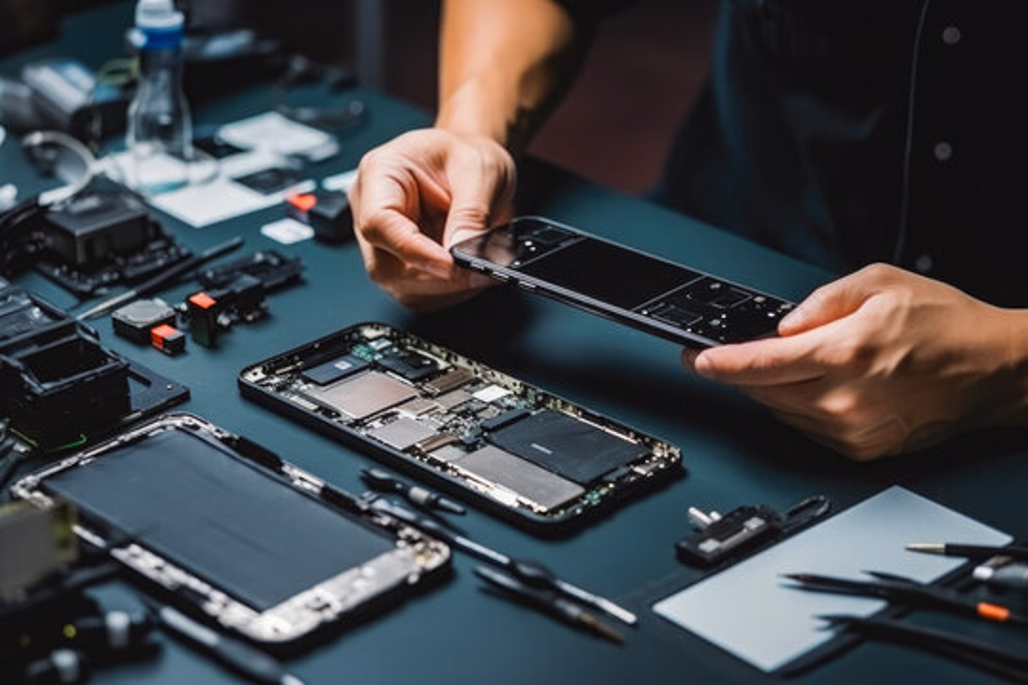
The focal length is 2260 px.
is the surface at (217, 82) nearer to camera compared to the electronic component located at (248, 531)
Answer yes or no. no
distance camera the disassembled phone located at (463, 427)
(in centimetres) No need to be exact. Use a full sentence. The disassembled phone located at (463, 427) has a depth from the camera of 73 centimetres.
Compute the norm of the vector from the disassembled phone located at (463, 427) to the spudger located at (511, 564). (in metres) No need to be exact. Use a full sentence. Going straight from the disassembled phone located at (463, 427) to the spudger located at (511, 564) covers 0.07 metres.
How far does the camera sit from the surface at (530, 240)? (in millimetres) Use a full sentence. The z-distance from the camera to the surface at (530, 240) is 794 millimetres.
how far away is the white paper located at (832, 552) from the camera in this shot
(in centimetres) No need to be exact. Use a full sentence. The white paper located at (832, 552) is at a depth of 68 centimetres.
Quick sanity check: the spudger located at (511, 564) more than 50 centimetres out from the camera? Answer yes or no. yes
